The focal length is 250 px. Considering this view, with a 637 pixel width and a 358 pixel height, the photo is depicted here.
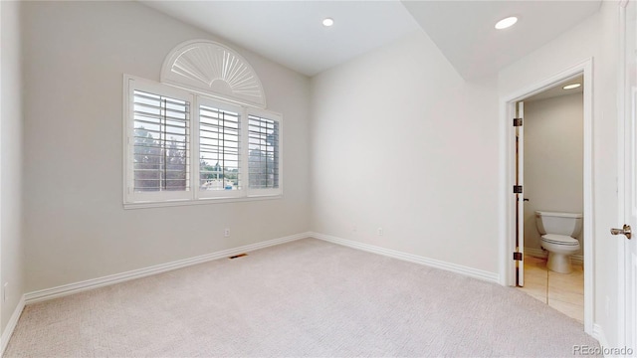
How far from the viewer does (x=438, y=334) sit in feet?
6.06

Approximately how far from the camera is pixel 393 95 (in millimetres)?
3641

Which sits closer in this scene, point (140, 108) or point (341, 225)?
point (140, 108)

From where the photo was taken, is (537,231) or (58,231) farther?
(537,231)

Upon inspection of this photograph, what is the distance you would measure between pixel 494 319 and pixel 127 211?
3717 mm

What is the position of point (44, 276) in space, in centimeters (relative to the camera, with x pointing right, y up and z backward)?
(-256, -91, -235)

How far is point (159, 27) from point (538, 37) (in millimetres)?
3928

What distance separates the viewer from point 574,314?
2.10 meters

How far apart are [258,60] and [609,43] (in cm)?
391

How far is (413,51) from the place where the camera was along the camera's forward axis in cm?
342

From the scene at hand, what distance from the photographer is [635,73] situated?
48.6 inches

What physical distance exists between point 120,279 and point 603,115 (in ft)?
14.7

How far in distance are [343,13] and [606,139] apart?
2723 millimetres

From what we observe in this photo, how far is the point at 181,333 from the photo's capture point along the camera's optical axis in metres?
1.85

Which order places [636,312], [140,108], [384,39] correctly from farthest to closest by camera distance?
[384,39] > [140,108] > [636,312]

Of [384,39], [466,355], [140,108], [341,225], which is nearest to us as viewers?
[466,355]

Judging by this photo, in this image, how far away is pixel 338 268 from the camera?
10.5ft

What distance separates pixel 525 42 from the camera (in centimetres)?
217

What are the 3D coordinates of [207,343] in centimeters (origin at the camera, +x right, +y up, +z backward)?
(-77, -114, -175)

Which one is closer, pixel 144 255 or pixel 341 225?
pixel 144 255

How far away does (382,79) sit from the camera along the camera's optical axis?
376 centimetres

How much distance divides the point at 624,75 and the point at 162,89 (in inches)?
155

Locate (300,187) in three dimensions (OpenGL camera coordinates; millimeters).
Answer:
(-349, -160, -4758)
